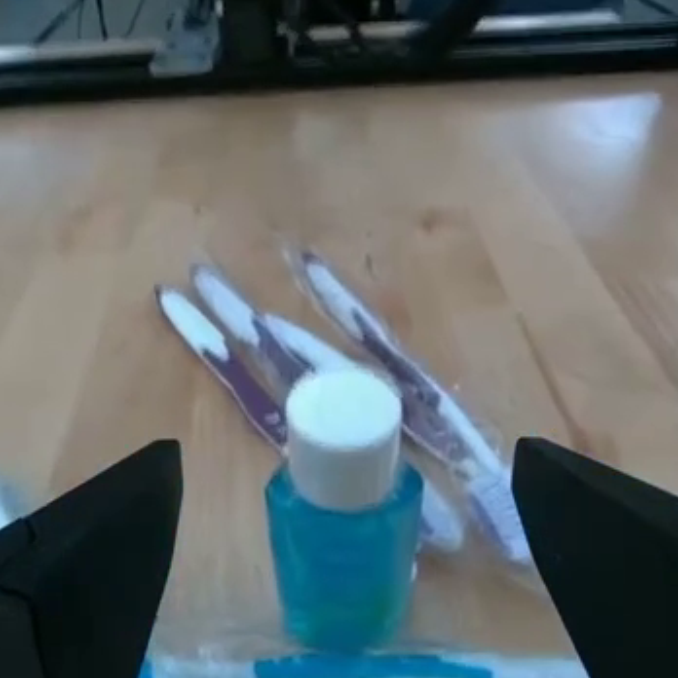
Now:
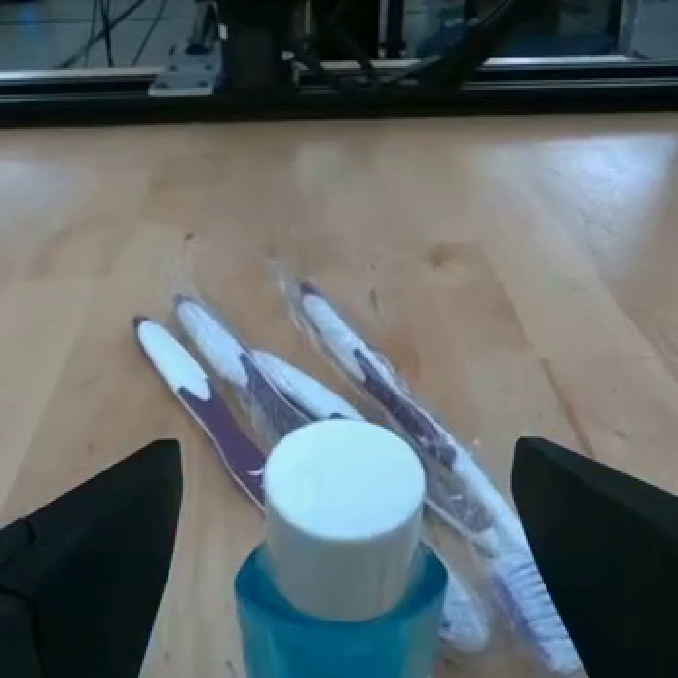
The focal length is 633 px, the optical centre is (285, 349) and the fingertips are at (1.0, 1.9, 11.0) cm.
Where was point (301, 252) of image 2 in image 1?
[302, 222]
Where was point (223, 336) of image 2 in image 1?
[236, 302]
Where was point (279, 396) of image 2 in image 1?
[288, 354]
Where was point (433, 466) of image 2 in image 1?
[421, 408]
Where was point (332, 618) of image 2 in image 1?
[338, 508]
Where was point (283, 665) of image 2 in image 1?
[303, 547]
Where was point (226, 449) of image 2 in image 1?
[246, 401]
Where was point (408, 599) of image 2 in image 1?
[395, 495]
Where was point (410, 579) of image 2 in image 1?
[395, 481]
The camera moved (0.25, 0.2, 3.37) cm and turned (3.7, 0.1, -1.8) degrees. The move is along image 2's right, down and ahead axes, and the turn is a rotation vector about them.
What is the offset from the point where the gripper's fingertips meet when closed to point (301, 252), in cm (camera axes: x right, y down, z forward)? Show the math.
Same point in image 1: (302, 222)
Lens distortion: small
Without the rotation = (302, 222) rotated by (-3.7, -0.1, 1.8) degrees = (304, 265)
Parallax in y = 265 - 252 = 13 px
Pixels from centre = 265 - 349 = -84 px
Depth = (focal length · move down - pixels from centre · move ahead) / parallax = (633 · 0.2 - (-84) · 3.37) / 13 = (126.6 - (-283.08)) / 13 = 409.68 / 13 = 31.5 cm
Right of the camera = (x - centre x) · depth / focal length = (301 - 285) · 31.5 / 633 = 0.8 cm
Down from the camera = (y - centre y) · depth / focal length = (252 - 349) · 31.5 / 633 = -4.8 cm
Offset = (right, down, depth) - fingertips = (0.8, -4.8, 31.5) - (1.0, 1.9, 11.0) = (-0.2, -6.7, 20.5) cm
Between the fingers? no
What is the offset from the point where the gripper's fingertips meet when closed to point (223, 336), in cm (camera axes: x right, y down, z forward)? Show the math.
Same point in image 1: (236, 302)
Lens distortion: small
Without the rotation = (236, 302) rotated by (-3.7, -0.1, 1.8) degrees = (236, 341)
Parallax in x = 236 - 223 = 13 px
Pixels from centre = 236 - 285 = -49 px
Depth = (focal length · move right - pixels from centre · move ahead) / parallax = (633 · 0.25 - (-49) · 3.37) / 13 = (158.25 - (-165.13)) / 13 = 323.38 / 13 = 24.9 cm
Right of the camera = (x - centre x) · depth / focal length = (223 - 285) · 24.9 / 633 = -2.4 cm
Down from the camera = (y - centre y) · depth / focal length = (336 - 349) · 24.9 / 633 = -0.5 cm
Offset = (right, down, depth) - fingertips = (-2.4, -0.5, 24.9) - (1.0, 1.9, 11.0) = (-3.4, -2.4, 13.9) cm
Between the fingers? no
